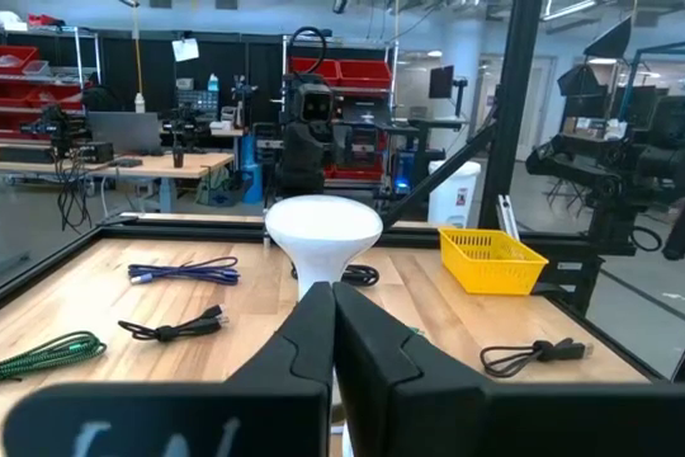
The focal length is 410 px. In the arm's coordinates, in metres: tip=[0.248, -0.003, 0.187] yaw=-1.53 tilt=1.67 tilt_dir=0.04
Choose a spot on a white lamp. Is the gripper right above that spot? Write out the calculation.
White lamp: pixel (325, 227)
Spot straight below the gripper: below the image
Gap right in the image: about 0.013 m
Gap up in the image: about 0.198 m
Image right, in the arm's axes = (cos(yaw), sin(yaw)) = (cos(-1.53), sin(-1.53)) = (0.041, -0.999)
Image up, in the arm's axes = (-sin(yaw), cos(yaw)) = (0.999, 0.041)
Move = gap right * image right + gap up * image up = 0.013 * (0.041, -0.999) + 0.198 * (0.999, 0.041) = (0.198, -0.005) m
New position = tip + move = (0.248, -0.003) + (0.198, -0.005) = (0.446, -0.008) m
Length of the move = sqrt(0.198^2 + (-0.005)^2) = 0.198 m
Lined up (within 0.02 m)? 0.198 >= 0.02, so no
